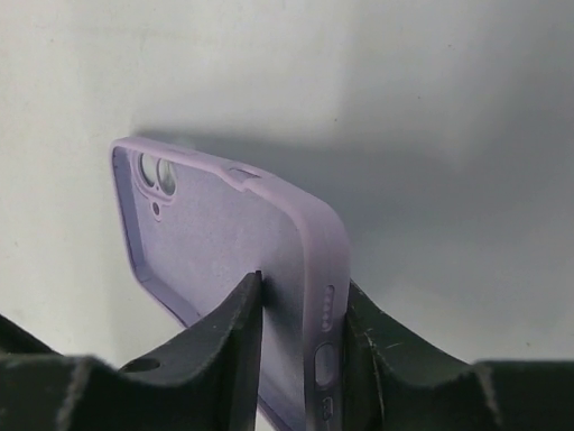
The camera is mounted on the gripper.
Need the camera-distance difference: the spot at (100, 138) minus the spot at (260, 263). Answer in a sentence. The difference in camera distance, the spot at (100, 138) minus the spot at (260, 263), is 79 mm.
Guess how far the spot at (313, 275) is from the lens. Answer in a sentence. The distance between the camera and the spot at (313, 275) comes out to 108 mm.
How far back from the spot at (554, 267) is the spot at (389, 291) along the optical axis? Answer in a sentence. Depth-wise, the spot at (389, 291) exceeds the spot at (554, 267) by 30 mm.
So how far away from us is the spot at (468, 247) in this picture? Answer in a sentence. The spot at (468, 247) has a depth from the camera of 136 mm.
What is the distance between the camera and the spot at (410, 198)? Answer in a sentence. Seen from the camera, the spot at (410, 198) lies at a depth of 141 mm.
